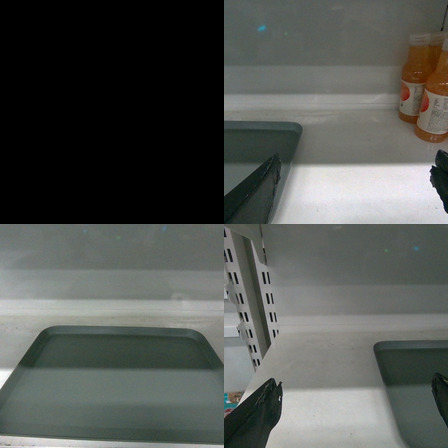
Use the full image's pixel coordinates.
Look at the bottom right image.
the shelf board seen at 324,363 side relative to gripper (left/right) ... left
